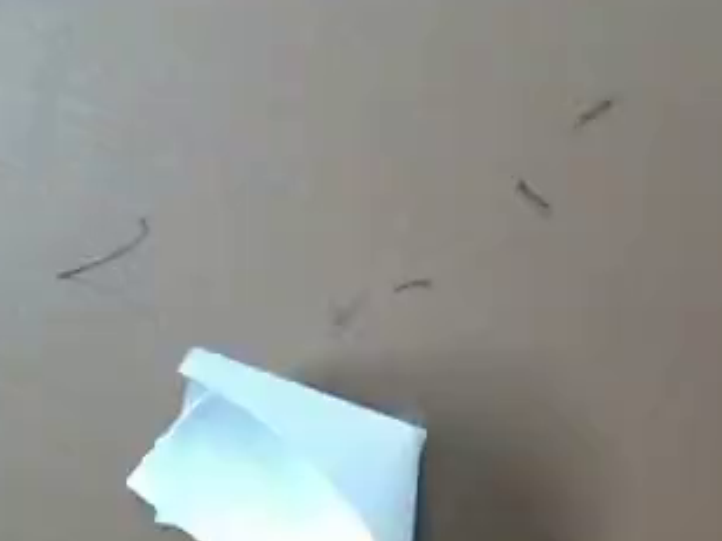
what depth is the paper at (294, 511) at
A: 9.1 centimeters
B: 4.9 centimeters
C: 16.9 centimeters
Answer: C: 16.9 centimeters
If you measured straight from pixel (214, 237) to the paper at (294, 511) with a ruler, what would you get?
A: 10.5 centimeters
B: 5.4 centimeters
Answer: B: 5.4 centimeters
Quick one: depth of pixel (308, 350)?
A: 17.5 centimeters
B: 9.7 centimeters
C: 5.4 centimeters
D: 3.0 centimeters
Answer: A: 17.5 centimeters
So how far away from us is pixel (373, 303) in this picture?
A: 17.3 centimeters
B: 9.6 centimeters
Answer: A: 17.3 centimeters
